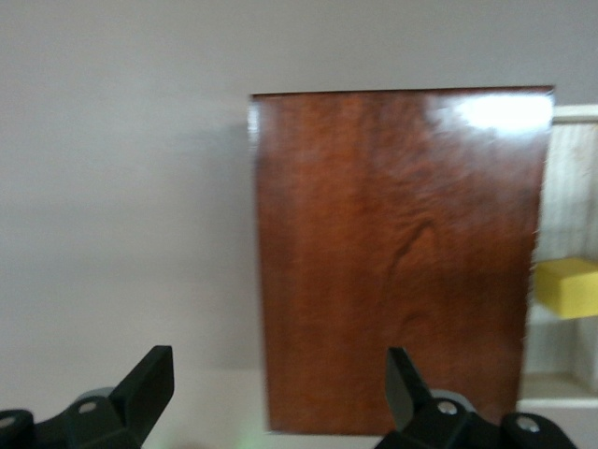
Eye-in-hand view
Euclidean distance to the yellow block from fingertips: 36 cm
